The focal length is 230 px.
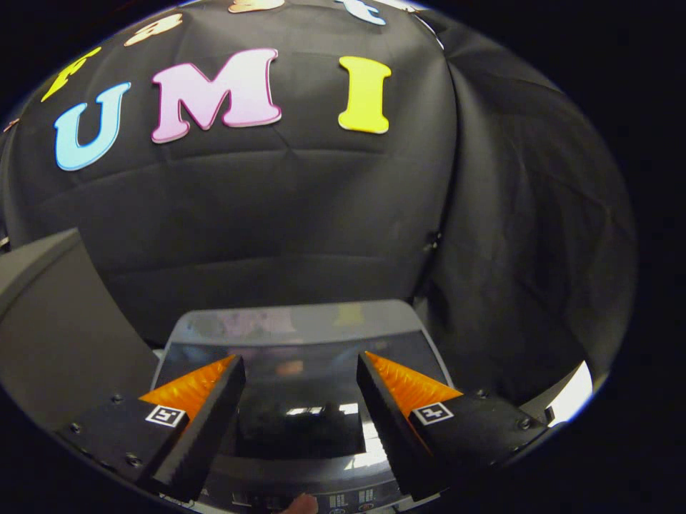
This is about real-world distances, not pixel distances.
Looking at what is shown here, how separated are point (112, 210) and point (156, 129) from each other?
0.31m

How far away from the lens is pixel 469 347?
761 millimetres

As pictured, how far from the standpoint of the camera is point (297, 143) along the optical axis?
544 millimetres

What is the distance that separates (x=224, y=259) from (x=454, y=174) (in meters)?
0.83

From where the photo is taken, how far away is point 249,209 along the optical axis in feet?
1.94

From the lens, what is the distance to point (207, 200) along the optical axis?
537 mm

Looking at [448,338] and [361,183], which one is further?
[448,338]

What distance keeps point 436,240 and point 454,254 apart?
0.10 meters

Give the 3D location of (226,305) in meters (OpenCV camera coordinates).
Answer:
(-0.397, 0.194, 0.717)

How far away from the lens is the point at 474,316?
73.8cm

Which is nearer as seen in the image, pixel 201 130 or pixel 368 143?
pixel 201 130

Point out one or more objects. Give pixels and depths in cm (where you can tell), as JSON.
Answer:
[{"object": "washing machine", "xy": [298, 335]}, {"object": "black cloth wall", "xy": [283, 236], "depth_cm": 66.3}]

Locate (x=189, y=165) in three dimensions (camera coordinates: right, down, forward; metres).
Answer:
(-0.385, -0.285, 0.472)

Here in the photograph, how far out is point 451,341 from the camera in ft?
2.75

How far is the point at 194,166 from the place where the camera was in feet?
1.57

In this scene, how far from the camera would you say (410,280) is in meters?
0.92

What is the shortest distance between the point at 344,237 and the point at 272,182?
28.8cm

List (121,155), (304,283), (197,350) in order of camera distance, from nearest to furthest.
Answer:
1. (197,350)
2. (121,155)
3. (304,283)
